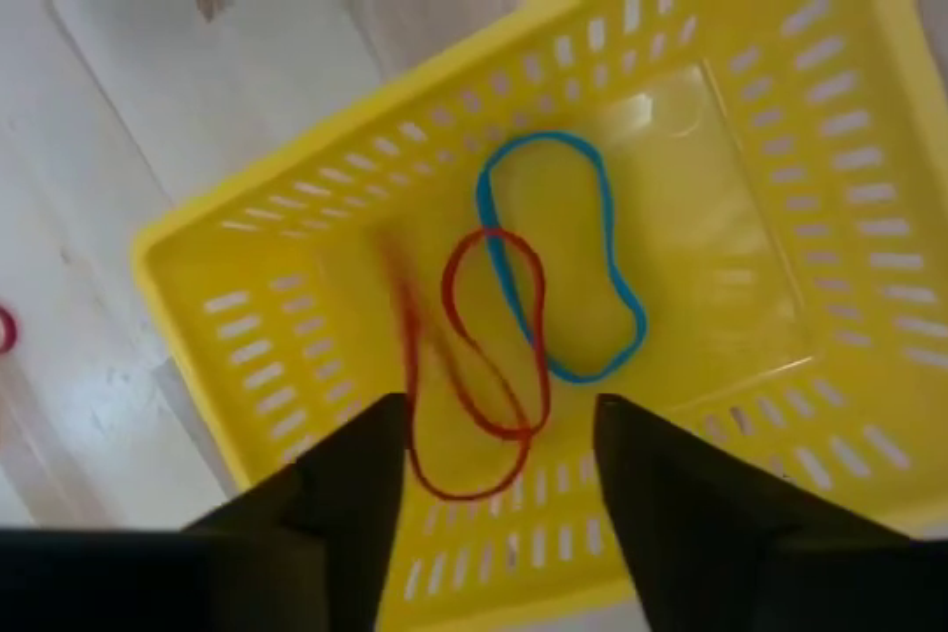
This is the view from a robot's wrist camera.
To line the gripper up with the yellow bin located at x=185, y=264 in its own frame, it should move 7cm to the left and 2cm up.
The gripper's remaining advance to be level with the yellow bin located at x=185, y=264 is 3cm.
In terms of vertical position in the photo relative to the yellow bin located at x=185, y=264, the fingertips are further down.
